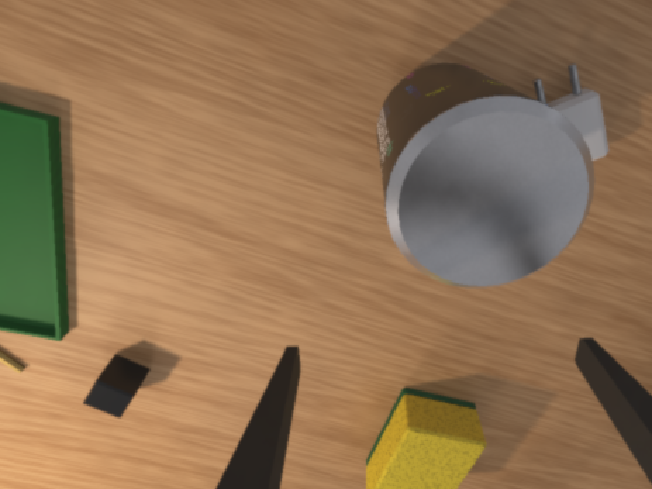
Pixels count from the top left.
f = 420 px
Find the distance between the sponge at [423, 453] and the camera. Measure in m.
About 0.316 m.
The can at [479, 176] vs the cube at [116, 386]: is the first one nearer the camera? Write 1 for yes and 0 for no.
1
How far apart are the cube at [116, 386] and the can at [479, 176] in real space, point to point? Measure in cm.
About 29.6 cm.
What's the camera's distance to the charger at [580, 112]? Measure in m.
About 0.210 m.
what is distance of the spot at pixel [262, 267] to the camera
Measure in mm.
About 291 mm.
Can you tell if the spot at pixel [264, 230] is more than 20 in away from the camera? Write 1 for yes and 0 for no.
0
